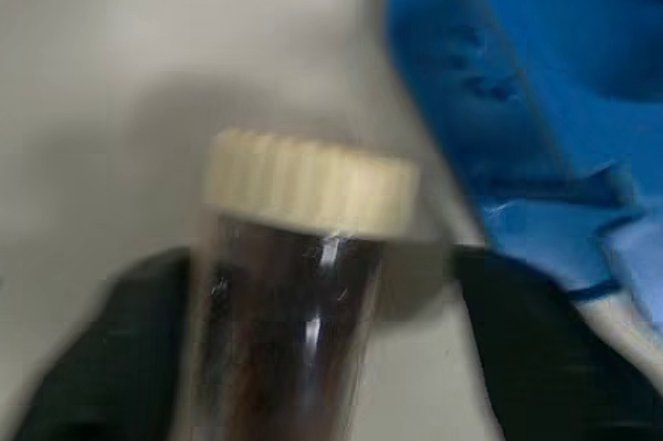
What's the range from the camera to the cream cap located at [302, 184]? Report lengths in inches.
In camera coordinates, the cream cap located at [302, 184] has a depth of 3.2 in.
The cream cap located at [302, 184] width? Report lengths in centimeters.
A grasp on the cream cap located at [302, 184] requires a jaw opening of about 1.4 cm.
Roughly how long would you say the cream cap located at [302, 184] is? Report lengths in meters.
The true length of the cream cap located at [302, 184], not its pixel size, is 0.036 m.
